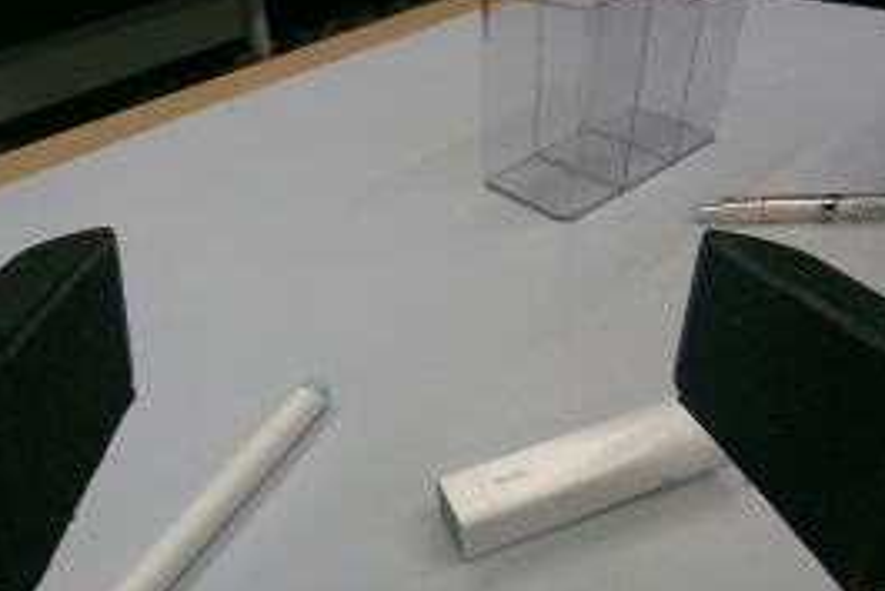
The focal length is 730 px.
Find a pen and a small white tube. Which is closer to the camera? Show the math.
Pen: at (829, 208), depth ≈ 32.7 cm
Small white tube: at (622, 459), depth ≈ 21.6 cm
Comparison: 21.6 < 32.7
Closer: small white tube
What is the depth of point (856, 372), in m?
0.07
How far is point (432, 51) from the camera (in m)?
0.56
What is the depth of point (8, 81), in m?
1.69
